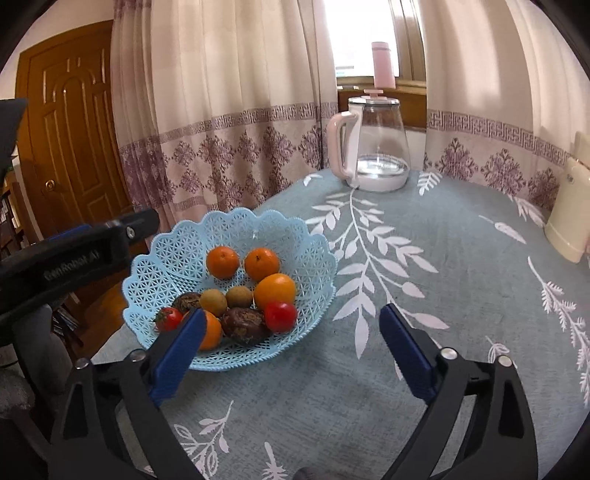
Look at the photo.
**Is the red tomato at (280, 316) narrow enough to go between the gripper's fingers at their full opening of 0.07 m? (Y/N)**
Y

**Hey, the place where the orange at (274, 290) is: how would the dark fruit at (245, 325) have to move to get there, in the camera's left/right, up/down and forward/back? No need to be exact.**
right 0.02 m, then up 0.03 m, then forward 0.03 m

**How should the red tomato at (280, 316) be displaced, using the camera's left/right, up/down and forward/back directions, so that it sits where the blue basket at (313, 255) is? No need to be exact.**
right 0.03 m, then up 0.05 m, then forward 0.07 m

